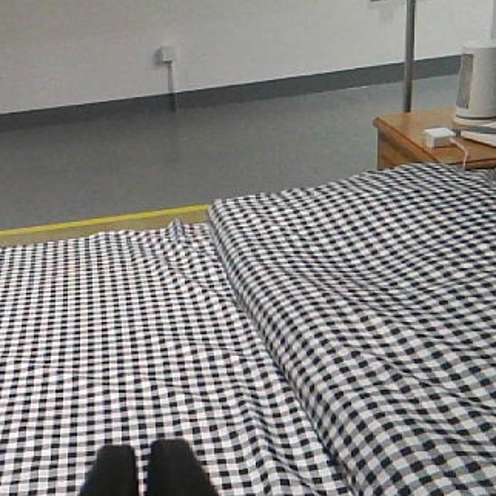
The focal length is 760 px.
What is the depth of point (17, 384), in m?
1.01
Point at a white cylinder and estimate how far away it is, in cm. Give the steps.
Position in the image: (487, 60)
Edge pixels: (482, 119), (486, 43)
Apparent span = sqrt((486 - 482)^2 + (119 - 43)^2) = 76 px
Real span ≈ 17.6 cm
Distance = focal length * real span / apparent span = 760 * 17.6 / 76 = 176.0 cm
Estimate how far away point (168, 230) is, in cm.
146.9
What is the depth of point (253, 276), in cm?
112.9
